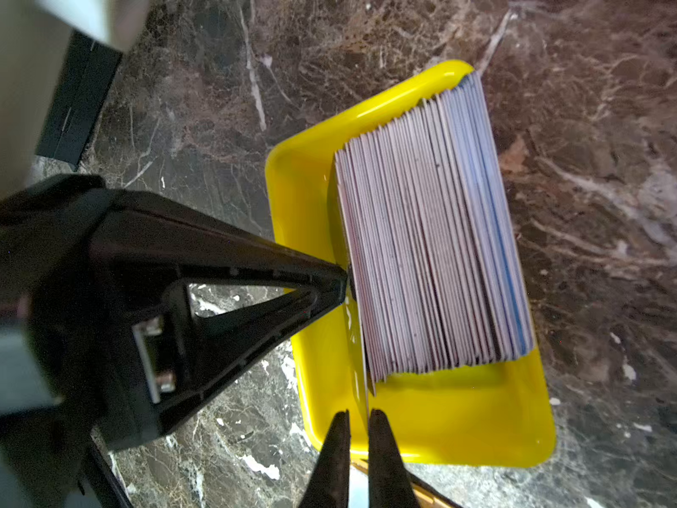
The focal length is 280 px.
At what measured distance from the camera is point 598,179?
0.110 meters

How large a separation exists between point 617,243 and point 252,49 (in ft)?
0.757

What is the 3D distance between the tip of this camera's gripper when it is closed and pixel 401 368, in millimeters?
24

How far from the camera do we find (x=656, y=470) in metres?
0.098

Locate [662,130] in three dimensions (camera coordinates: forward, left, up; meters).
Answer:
(0.102, -0.123, 0.044)

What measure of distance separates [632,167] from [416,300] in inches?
3.95

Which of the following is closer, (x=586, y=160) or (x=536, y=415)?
(x=536, y=415)

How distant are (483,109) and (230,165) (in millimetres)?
171

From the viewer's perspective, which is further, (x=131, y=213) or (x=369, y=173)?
(x=369, y=173)

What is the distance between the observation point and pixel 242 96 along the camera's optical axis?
205 millimetres

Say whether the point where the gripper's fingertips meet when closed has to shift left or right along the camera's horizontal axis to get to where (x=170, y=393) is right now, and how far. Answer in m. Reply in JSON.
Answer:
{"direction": "left", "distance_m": 0.057}

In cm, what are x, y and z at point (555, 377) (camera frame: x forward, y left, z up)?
(11.5, -9.4, -5.0)

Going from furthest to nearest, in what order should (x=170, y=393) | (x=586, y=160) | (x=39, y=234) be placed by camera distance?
(x=586, y=160) → (x=170, y=393) → (x=39, y=234)

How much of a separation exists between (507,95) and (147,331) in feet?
0.534

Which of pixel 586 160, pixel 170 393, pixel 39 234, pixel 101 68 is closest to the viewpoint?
pixel 39 234

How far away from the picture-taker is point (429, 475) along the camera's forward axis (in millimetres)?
138

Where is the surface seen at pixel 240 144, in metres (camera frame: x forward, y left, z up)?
(0.205, 0.067, 0.071)

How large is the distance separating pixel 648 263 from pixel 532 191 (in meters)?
0.048

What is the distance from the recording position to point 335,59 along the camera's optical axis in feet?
0.559

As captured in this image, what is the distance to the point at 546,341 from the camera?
0.116m

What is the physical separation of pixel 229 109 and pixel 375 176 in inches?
6.05

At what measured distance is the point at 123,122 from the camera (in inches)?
10.82

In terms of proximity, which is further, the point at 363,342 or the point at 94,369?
the point at 363,342

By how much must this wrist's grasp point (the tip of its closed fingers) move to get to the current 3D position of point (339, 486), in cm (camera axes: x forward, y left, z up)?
(-3.2, 0.5, 0.6)

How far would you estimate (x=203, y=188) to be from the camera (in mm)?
222

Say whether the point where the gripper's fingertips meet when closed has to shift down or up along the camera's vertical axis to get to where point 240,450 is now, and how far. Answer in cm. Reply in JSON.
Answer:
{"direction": "down", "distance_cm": 7.5}

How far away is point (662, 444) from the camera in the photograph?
9.8cm
